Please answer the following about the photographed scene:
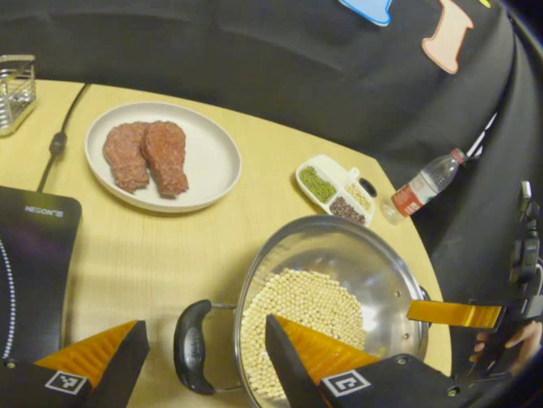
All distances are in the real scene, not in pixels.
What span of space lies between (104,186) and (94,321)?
0.526 ft

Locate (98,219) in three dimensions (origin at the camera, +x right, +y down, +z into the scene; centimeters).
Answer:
(-17.6, 1.9, 22.3)

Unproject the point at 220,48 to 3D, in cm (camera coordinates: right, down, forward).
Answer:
(-7.6, -33.6, 40.6)

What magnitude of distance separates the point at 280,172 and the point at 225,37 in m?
0.308

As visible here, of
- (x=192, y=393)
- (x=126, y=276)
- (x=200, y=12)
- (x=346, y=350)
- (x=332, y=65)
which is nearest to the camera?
(x=346, y=350)

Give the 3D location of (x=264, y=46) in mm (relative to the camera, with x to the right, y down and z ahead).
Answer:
(8, -348, 424)

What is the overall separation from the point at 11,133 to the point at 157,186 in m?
0.252

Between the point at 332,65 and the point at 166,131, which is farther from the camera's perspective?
the point at 332,65

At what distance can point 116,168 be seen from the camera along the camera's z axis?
0.833 feet

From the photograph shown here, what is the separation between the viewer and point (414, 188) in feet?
1.547

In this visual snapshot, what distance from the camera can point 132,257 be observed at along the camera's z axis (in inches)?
8.63

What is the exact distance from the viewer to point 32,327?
3.93 inches

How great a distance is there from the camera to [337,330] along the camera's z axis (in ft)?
0.916

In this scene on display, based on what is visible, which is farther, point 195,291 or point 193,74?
point 193,74

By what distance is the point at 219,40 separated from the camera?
0.390 metres

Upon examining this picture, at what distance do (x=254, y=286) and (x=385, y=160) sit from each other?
760mm

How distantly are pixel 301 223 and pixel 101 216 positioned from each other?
0.691 ft

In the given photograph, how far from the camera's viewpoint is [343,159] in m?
0.614

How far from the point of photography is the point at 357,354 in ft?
0.336

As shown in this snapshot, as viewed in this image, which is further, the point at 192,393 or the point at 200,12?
the point at 200,12

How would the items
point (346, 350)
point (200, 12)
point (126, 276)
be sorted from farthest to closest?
point (200, 12) > point (126, 276) > point (346, 350)

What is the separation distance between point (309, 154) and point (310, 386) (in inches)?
19.80

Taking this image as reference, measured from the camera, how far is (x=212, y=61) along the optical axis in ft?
1.394
